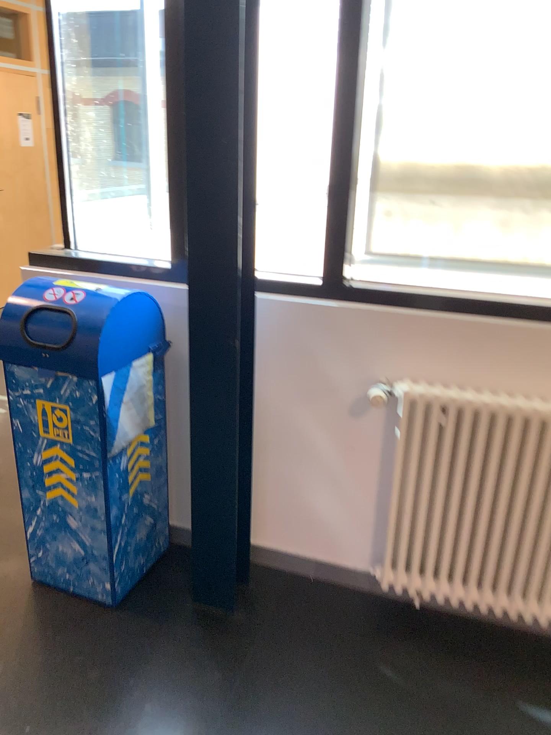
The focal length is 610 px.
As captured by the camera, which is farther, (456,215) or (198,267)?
(456,215)

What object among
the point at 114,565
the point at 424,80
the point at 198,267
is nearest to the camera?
the point at 198,267

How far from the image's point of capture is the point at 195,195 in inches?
65.9

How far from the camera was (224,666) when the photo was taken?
190 centimetres

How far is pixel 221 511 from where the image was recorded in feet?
6.51

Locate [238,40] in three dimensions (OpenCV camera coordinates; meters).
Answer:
(-0.10, -0.86, 1.64)

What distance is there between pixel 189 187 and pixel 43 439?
0.96 meters

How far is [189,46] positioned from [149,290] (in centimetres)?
81

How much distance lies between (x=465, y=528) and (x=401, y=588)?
353mm

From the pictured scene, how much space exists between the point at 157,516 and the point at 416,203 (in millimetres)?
1453

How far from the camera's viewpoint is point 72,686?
1.80 meters

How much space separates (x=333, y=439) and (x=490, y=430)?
53cm

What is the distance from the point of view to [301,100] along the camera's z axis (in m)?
1.80

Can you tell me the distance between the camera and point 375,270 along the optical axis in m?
2.02

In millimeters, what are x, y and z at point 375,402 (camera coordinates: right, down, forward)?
(330, 138, 1981)

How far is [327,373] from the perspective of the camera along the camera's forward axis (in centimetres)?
202

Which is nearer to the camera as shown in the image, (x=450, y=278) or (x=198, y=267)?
(x=198, y=267)

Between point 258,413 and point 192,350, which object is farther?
point 258,413

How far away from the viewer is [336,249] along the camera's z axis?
1.90 m

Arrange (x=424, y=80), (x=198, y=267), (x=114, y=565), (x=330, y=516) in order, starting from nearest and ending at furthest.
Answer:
(x=198, y=267)
(x=424, y=80)
(x=114, y=565)
(x=330, y=516)

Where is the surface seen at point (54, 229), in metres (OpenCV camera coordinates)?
(-0.84, -0.50, 2.33)

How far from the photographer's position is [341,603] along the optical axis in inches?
85.9

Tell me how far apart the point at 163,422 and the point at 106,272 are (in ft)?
1.90
